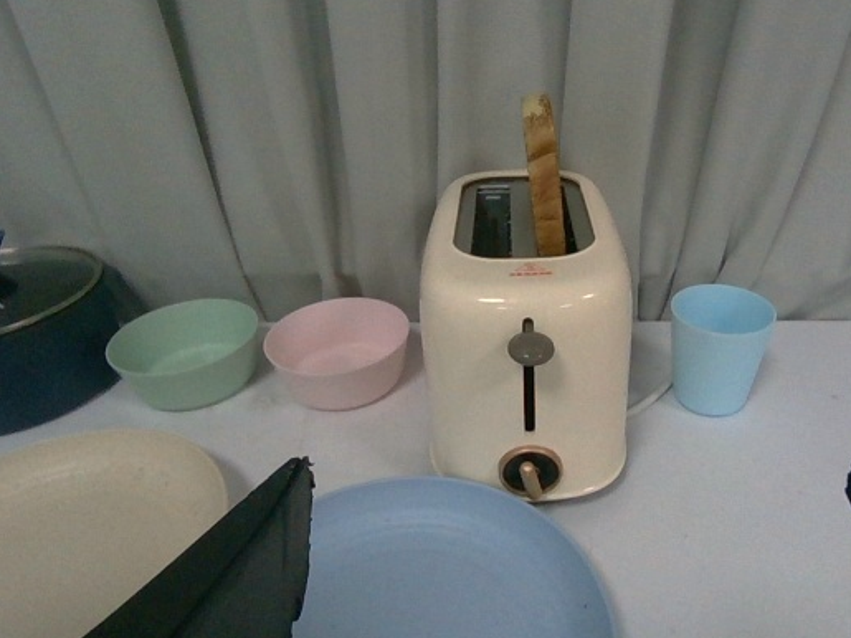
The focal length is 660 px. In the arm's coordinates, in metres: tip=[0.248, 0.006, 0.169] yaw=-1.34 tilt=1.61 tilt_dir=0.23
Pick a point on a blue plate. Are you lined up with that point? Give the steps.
Blue plate: pixel (446, 594)
Where the gripper would land, going straight down: below the picture
Error right in the picture ≈ -0.047 m
Error up in the picture ≈ 0.176 m
Picture right, in the arm's axes = (cos(yaw), sin(yaw)) = (cos(-1.34), sin(-1.34)) = (0.229, -0.973)
Picture up, in the arm's axes = (-sin(yaw), cos(yaw)) = (0.973, 0.229)
Move = error right * picture right + error up * picture up = -0.047 * (0.229, -0.973) + 0.176 * (0.973, 0.229) = (0.160, 0.086) m
Target = tip + move = (0.248, 0.006) + (0.160, 0.086) = (0.408, 0.092) m
Distance to move = sqrt(0.160^2 + 0.086^2) = 0.182 m
Lined up (within 0.02 m)? 0.182 >= 0.02, so no
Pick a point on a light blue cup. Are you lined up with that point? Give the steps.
Light blue cup: pixel (704, 356)
Where the gripper would land, going straight down: below the picture
Error right in the picture ≈ 0.133 m
Error up in the picture ≈ 0.333 m
Picture right, in the arm's axes = (cos(yaw), sin(yaw)) = (cos(-1.34), sin(-1.34)) = (0.229, -0.973)
Picture up, in the arm's axes = (-sin(yaw), cos(yaw)) = (0.973, 0.229)
Move = error right * picture right + error up * picture up = 0.133 * (0.229, -0.973) + 0.333 * (0.973, 0.229) = (0.354, -0.053) m
Target = tip + move = (0.248, 0.006) + (0.354, -0.053) = (0.602, -0.047) m
Distance to move = sqrt(0.354^2 + (-0.053)^2) = 0.358 m
Lined up (within 0.02 m)? 0.358 >= 0.02, so no
